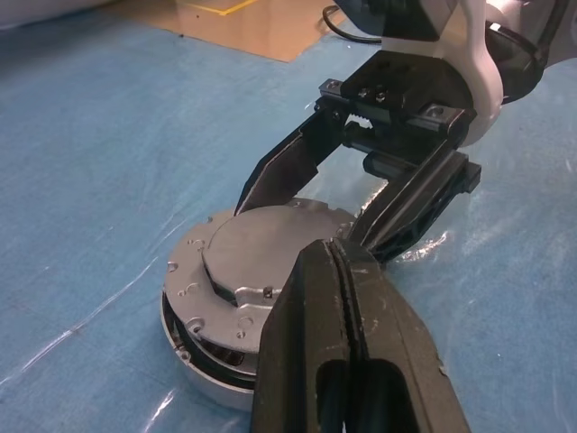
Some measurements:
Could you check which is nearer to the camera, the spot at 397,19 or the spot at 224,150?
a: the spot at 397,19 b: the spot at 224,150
a
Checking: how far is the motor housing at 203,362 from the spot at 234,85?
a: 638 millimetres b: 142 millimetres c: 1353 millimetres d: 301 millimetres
d
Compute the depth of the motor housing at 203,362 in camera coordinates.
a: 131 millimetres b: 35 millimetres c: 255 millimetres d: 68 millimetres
a
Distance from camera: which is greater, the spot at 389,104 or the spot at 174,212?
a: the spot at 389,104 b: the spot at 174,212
b
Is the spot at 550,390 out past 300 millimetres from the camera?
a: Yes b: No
b
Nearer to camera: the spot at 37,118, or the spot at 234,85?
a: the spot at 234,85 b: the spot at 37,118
b
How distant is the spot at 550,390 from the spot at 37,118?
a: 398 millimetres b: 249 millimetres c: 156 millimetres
a
